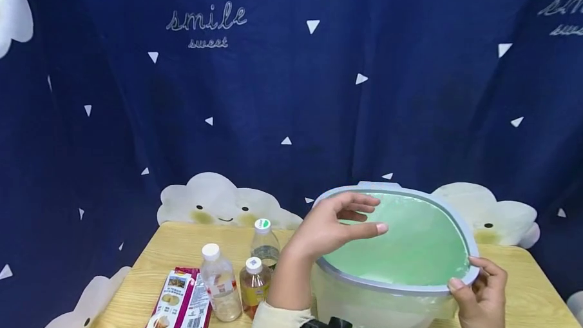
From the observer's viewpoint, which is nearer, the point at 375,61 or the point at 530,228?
the point at 375,61

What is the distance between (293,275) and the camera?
34.3cm

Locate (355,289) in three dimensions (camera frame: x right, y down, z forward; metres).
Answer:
(0.089, 0.197, 0.433)

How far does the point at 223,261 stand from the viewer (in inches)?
22.17

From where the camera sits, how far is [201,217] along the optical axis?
87.5 cm

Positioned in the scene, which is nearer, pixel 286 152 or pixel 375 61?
pixel 375 61

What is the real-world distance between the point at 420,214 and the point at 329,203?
277mm

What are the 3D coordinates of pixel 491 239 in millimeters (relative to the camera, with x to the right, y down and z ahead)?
(499, 212, 812)

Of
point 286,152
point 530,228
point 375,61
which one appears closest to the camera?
point 375,61

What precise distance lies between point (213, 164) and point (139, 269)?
14.10 inches

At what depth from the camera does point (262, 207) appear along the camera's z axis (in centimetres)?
82.4

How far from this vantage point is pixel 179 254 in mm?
799

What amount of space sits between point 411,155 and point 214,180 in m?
0.472

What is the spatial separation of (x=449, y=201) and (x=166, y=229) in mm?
751

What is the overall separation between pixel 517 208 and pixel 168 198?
0.873 metres

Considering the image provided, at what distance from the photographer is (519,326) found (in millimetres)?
622

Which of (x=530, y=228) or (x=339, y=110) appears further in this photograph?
(x=530, y=228)

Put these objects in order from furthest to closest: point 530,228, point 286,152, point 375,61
point 530,228
point 286,152
point 375,61

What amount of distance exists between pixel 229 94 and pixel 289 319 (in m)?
0.480

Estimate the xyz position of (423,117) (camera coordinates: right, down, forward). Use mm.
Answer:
(257, -101, 641)

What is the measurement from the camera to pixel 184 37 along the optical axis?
22.01 inches

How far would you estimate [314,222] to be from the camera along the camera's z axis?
364 mm

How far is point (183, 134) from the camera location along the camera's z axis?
70.6 cm
